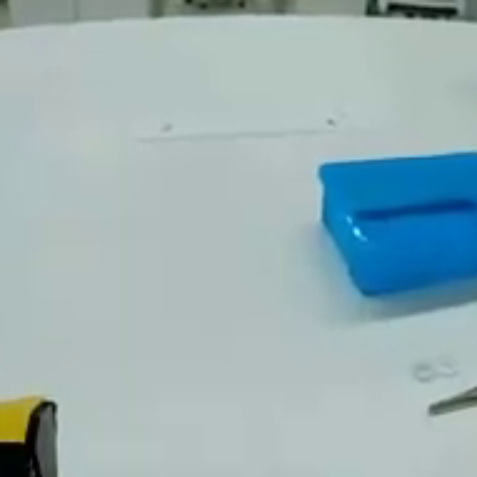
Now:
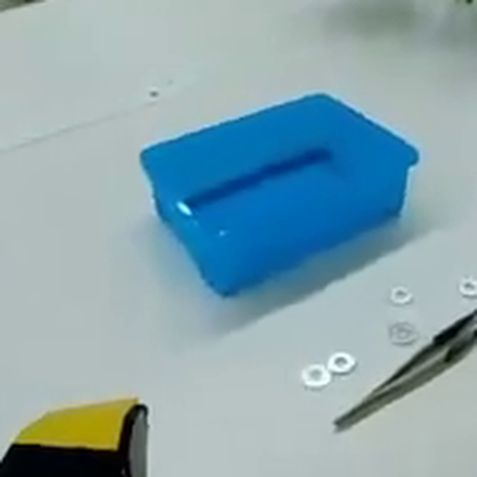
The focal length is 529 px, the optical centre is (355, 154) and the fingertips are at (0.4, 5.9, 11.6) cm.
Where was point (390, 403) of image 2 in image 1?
[476, 407]
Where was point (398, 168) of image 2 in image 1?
out of view
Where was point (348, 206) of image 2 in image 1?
out of view
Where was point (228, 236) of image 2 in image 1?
[379, 250]
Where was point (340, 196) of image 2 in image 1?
out of view
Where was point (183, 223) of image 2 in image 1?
[344, 232]
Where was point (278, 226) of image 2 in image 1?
[424, 249]
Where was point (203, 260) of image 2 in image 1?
[354, 266]
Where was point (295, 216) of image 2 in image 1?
[440, 244]
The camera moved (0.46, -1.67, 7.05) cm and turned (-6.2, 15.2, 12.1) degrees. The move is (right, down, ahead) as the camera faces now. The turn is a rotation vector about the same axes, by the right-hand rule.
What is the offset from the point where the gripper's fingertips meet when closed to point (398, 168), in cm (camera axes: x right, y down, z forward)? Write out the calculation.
Match in image 1: out of view, so can't triangulate
Depth ≈ 36.3 cm
Right of the camera = (x - centre x) * depth / focal length = (398 - 355) * 36.3 / 529 = 3.0 cm
Down from the camera = (y - centre y) * depth / focal length = (168 - 154) * 36.3 / 529 = 1.0 cm
Offset = (right, down, depth) - fingertips = (3.0, 1.0, 36.3) - (0.4, 5.9, 11.6) = (2.6, -4.9, 24.7) cm
Between the fingers? no
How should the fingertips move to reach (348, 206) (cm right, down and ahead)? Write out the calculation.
Match in image 1: out of view, so can't triangulate
Depth ≈ 34.7 cm
Right of the camera = (x - centre x) * depth / focal length = (348 - 355) * 34.7 / 529 = -0.5 cm
Down from the camera = (y - centre y) * depth / focal length = (206 - 154) * 34.7 / 529 = 3.4 cm
Offset = (right, down, depth) - fingertips = (-0.5, 3.4, 34.7) - (0.4, 5.9, 11.6) = (-0.9, -2.5, 23.1) cm
Between the fingers? no
